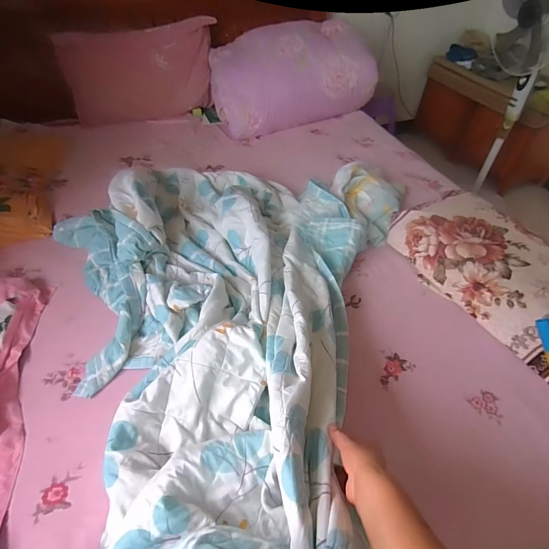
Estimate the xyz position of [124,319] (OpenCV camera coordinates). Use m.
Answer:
(-0.350, 0.106, 0.806)

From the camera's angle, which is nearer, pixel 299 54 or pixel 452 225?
pixel 452 225

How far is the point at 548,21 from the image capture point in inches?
49.04

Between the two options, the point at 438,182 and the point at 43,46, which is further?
the point at 43,46

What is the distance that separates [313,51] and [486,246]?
97.5cm

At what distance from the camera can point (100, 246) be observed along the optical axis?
95.5 cm

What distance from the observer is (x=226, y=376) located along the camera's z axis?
2.345 feet

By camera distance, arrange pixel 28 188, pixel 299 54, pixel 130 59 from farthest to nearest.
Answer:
pixel 130 59 → pixel 299 54 → pixel 28 188

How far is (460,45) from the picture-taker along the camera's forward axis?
198.3cm

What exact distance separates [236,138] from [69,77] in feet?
2.495

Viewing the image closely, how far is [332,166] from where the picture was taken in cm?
135.8

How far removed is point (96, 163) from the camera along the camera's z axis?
1.387 m

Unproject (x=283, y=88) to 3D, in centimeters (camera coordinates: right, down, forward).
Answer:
(3.5, -74.1, 137.7)

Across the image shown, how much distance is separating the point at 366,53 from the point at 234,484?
5.069 feet

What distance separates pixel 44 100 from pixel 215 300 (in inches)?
67.28

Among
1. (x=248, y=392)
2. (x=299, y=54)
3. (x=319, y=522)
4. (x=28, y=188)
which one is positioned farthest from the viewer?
(x=299, y=54)

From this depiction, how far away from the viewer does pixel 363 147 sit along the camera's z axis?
1.435 m

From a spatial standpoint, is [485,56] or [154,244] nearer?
[154,244]

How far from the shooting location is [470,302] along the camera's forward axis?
2.927 feet

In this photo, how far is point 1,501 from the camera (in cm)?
62.2

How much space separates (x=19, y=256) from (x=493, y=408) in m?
1.297

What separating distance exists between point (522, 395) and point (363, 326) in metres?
0.360

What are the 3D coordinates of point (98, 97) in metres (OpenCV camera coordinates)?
(-0.776, -0.779, 1.526)
